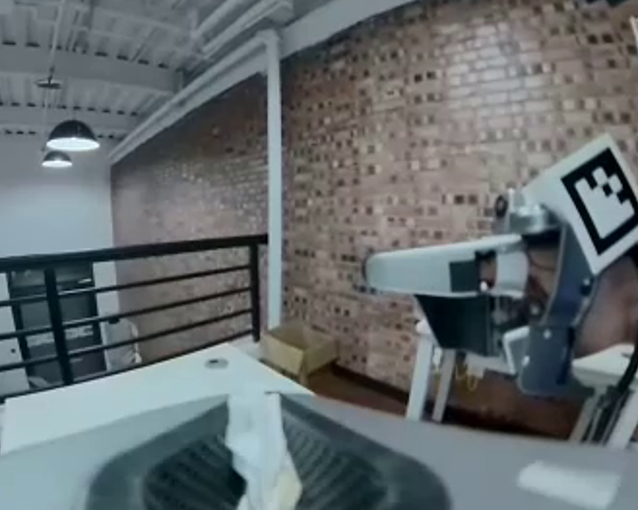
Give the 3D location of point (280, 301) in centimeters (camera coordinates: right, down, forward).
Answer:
(-27.3, 34.0, 210.8)

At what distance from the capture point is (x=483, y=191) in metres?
1.408

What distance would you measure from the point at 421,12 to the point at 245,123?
154.7 cm

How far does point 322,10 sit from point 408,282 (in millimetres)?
2308

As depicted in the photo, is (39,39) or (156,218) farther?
(156,218)

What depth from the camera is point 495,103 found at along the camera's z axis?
1305 mm

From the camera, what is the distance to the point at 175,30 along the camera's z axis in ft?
5.829

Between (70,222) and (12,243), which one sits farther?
(70,222)

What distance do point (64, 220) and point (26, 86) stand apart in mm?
2909

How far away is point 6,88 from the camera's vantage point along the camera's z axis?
79.24 inches

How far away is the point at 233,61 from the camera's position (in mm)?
2126

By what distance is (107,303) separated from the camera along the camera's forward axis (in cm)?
477.3

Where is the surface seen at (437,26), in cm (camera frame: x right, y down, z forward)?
(70.5, -121.5, 137.0)

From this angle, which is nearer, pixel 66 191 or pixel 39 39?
pixel 39 39

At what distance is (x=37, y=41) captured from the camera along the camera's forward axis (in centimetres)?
154.8

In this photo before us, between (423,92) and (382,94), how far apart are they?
241mm

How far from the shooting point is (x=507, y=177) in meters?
1.336
